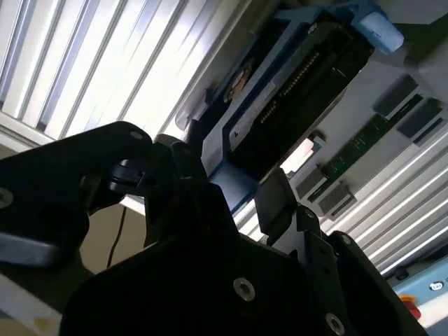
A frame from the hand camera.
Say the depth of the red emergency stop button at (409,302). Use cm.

35.7cm

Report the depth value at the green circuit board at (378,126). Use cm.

25.0cm

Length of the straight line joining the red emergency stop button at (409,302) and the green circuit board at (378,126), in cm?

25.9cm

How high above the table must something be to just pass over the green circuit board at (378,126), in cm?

2.7cm

